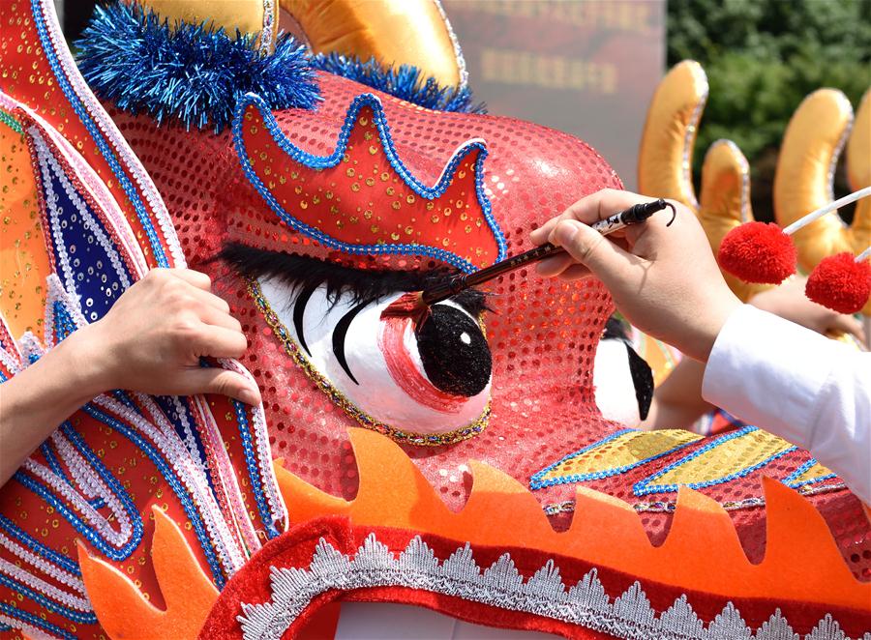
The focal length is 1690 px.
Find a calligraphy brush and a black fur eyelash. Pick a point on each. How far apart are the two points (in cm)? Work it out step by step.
Calligraphy brush: pixel (500, 268), depth ~ 140.3 cm
Black fur eyelash: pixel (339, 276), depth ~ 148.8 cm
Difference in the image plane ~ 13.9 cm
Depth difference = 148.8 - 140.3 = 8.5 cm
Distance = sqrt(difference in the image plane**2 + depth difference**2) = sqrt(13.9**2 + 8.5**2) = 16.3 cm
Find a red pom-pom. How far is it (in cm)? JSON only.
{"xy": [758, 253], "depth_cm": 133.9}
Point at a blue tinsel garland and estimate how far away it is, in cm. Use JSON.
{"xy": [401, 82], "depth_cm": 169.5}
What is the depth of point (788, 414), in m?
1.289
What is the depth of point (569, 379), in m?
1.572
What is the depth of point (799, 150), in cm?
217.4
